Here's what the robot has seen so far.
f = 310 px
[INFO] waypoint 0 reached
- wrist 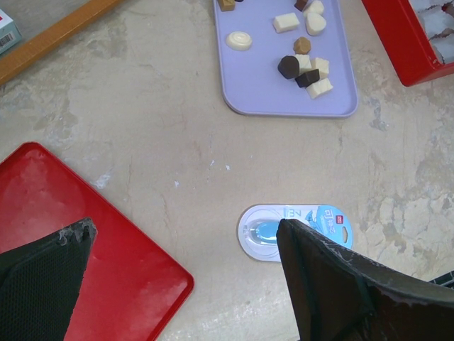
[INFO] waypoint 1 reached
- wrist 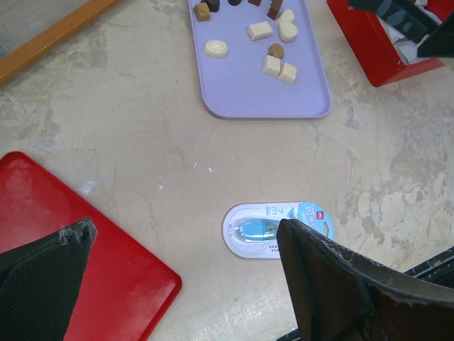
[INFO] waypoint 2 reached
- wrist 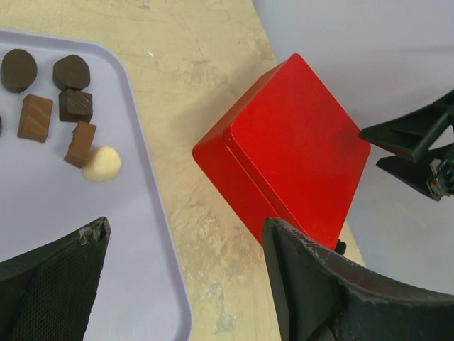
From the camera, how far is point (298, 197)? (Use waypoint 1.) 0.448 m
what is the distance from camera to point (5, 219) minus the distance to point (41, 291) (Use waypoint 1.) 0.216 m
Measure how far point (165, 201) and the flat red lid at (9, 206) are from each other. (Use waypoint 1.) 0.172 m
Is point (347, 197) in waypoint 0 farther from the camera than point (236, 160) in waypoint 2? yes
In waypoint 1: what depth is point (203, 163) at 0.411 m
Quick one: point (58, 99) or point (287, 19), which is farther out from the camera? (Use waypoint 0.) point (287, 19)
